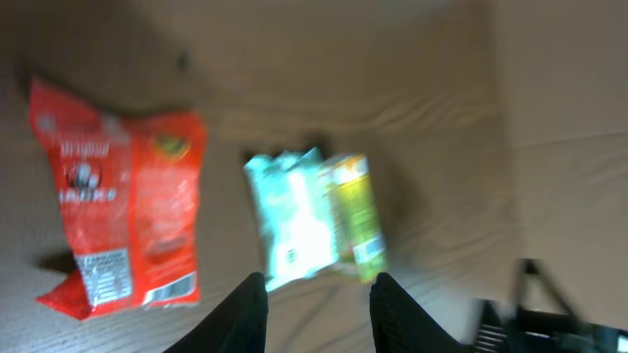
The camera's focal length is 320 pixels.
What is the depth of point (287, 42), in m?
0.359
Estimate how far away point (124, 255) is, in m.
0.203
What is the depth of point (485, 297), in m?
0.631
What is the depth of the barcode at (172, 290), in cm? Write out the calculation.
Actual span ≈ 4.1 cm
Opposite edges: (142, 303), (194, 282)
Span in pixels = √((194 - 142)² + (303 - 282)²) = 56 px
Distance from the camera = focal length · actual span / span in pixels = 320 · 4.1 / 56 = 23.4 cm
